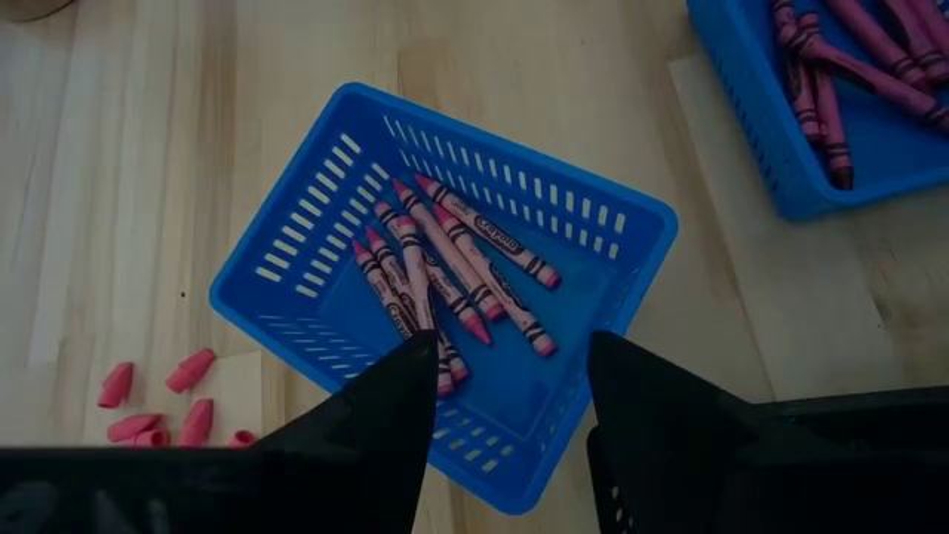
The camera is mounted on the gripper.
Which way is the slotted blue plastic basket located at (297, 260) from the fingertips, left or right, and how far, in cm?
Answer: 9.5 centimeters to the left
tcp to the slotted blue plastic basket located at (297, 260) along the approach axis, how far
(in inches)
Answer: 4.5 inches
